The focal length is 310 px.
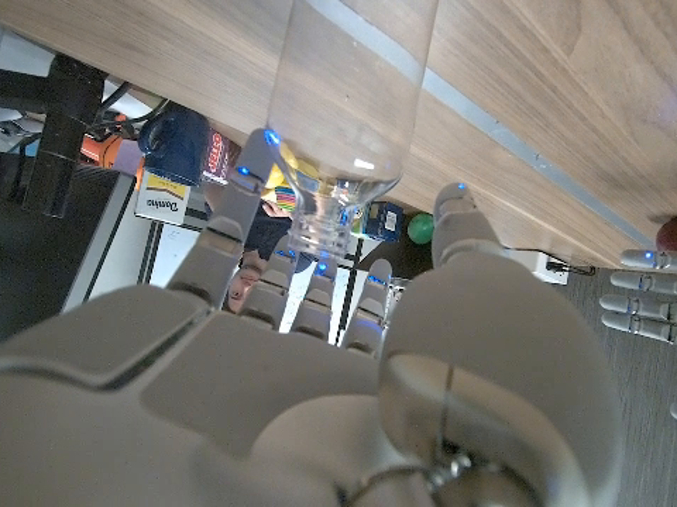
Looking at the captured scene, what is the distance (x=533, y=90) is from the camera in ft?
0.667

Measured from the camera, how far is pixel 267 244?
145.2cm

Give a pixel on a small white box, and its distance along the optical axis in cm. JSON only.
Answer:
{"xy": [165, 200], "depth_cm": 75.1}

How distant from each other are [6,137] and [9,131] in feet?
0.153

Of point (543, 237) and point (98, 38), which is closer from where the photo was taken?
point (98, 38)

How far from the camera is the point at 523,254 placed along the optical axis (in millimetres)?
688

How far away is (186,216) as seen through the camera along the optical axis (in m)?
1.735

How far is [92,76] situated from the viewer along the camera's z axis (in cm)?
39.3

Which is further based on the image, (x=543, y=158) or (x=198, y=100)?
(x=198, y=100)

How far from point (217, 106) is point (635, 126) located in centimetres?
38.8

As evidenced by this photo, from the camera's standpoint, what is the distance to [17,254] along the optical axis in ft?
1.896

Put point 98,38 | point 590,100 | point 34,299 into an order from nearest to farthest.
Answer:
point 590,100 < point 98,38 < point 34,299

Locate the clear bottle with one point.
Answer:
[344,104]

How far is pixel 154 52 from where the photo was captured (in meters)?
0.293

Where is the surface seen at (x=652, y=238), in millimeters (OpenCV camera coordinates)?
(453, -20, 409)

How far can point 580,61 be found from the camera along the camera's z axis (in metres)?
0.170

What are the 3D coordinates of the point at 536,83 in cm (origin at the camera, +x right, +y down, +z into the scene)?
(13.1, -10.3, 19.6)

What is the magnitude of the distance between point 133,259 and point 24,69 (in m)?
1.512

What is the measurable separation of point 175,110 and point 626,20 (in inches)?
21.33
